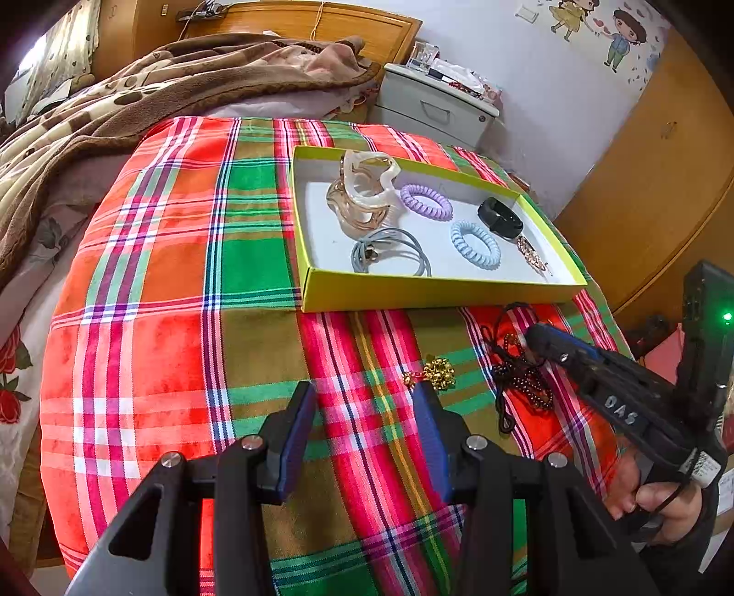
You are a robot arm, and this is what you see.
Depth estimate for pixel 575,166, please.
Looks like 95.4 centimeters.
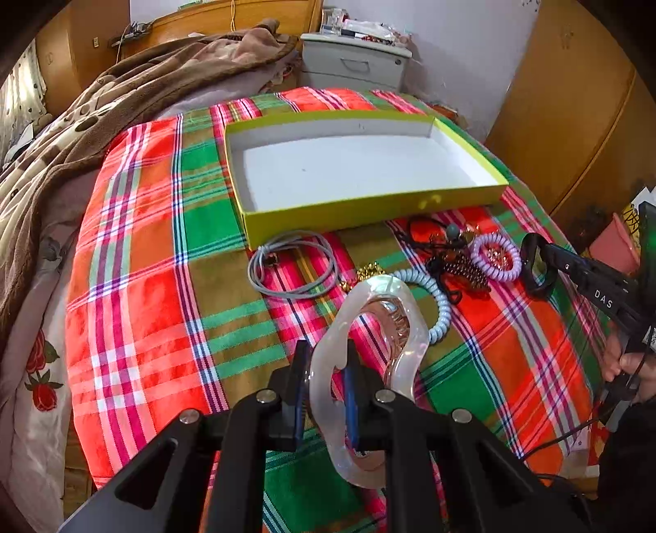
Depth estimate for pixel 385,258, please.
Looks like 18.0 centimeters.
